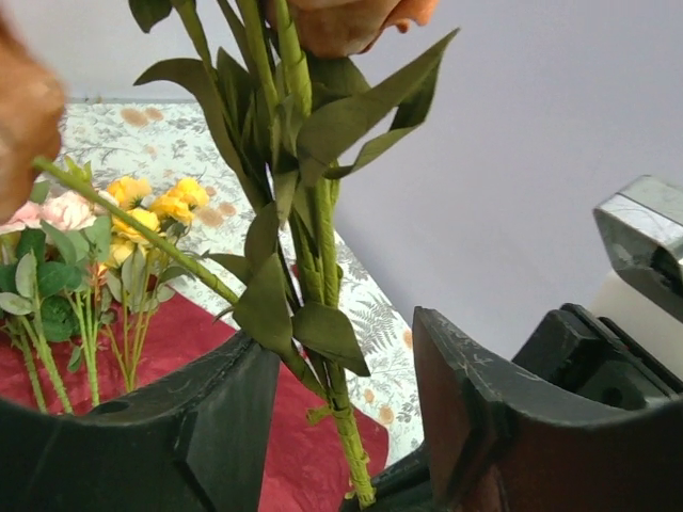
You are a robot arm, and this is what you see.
Q: Tell me the distance from the viewpoint to the surface at (560, 292).
A: 72.2 cm
Q: What's the depth to the surface at (209, 196)?
A: 72.9 cm
Q: Does the camera see the surface at (403, 193) from a shorter distance than the surface at (375, 388)? Reply YES or NO.
A: NO
